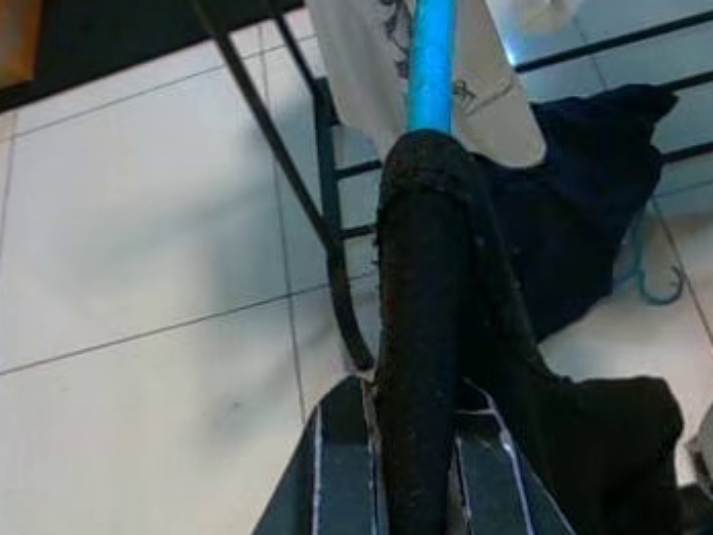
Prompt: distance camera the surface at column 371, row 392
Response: 91 mm

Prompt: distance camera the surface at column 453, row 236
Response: 102 mm

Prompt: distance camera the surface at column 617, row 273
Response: 1032 mm

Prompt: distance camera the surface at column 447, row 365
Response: 90 mm

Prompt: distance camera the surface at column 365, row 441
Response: 83 mm

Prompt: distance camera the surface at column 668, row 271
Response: 1014 mm

